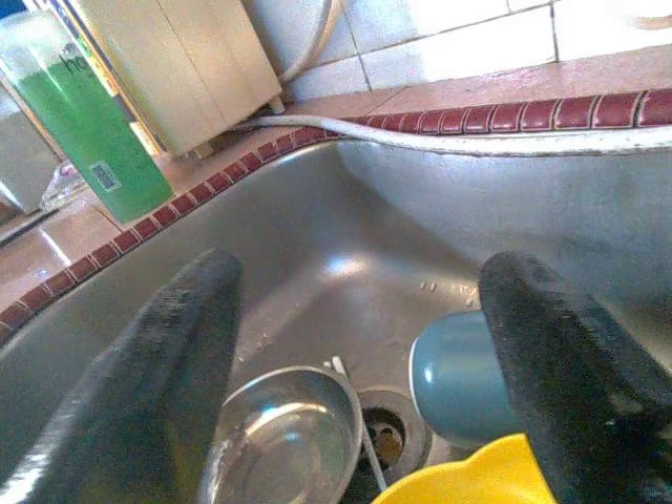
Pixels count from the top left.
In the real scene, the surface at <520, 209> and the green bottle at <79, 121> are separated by 35.0 cm, point to point.
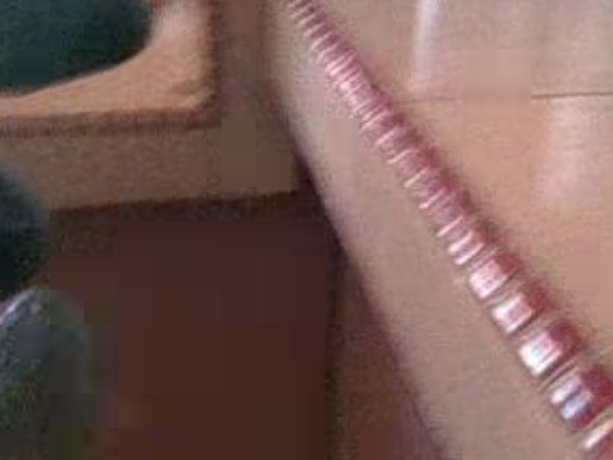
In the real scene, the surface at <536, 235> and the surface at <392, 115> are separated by 11.3 cm, point to point.
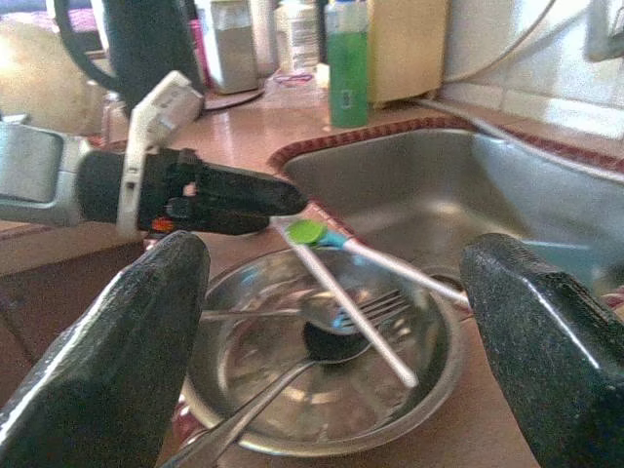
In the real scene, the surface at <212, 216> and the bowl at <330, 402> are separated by 14.6 cm, point to point.
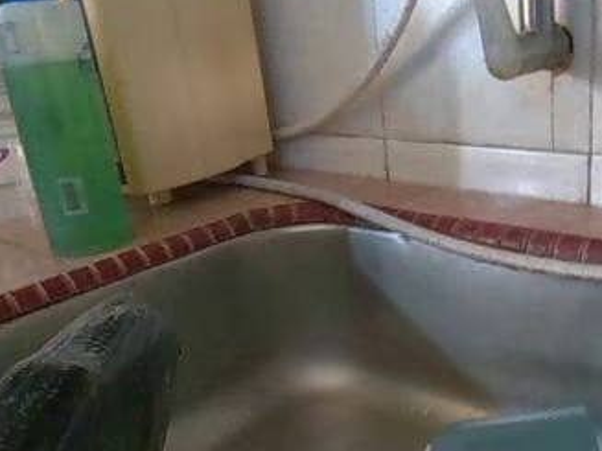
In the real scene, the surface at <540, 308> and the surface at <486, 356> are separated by 6.7 cm, point to point.
